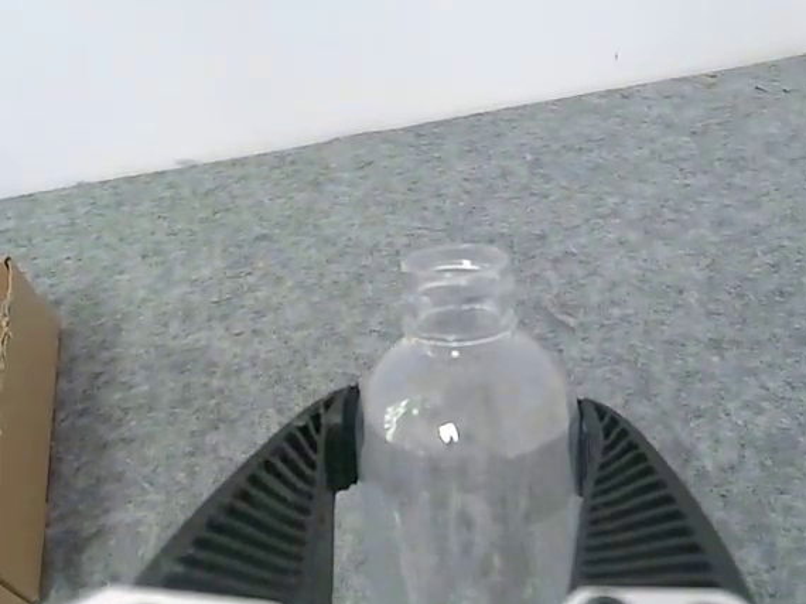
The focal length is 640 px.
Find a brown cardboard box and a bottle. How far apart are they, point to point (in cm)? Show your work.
Brown cardboard box: pixel (30, 330), depth: about 30.4 cm
Bottle: pixel (467, 447), depth: about 11.8 cm
Offset across the image: about 20.8 cm
Depth offset = 30.4 - 11.8 = 18.6 cm
Distance = sqrt(offset across the image^2 + depth offset^2) = sqrt(20.8^2 + 18.6^2) = 27.9 cm
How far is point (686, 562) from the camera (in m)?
0.08
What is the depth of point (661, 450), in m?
0.28
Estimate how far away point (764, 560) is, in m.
0.24
